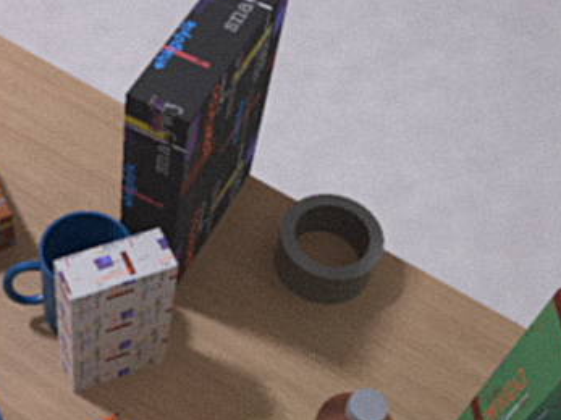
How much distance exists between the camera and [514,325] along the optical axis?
1.039 metres

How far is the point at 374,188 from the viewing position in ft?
6.347

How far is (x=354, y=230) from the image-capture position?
1.046 meters

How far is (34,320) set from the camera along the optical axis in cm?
95.1

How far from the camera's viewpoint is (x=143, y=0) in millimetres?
2144

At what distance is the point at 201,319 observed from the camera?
3.227 feet
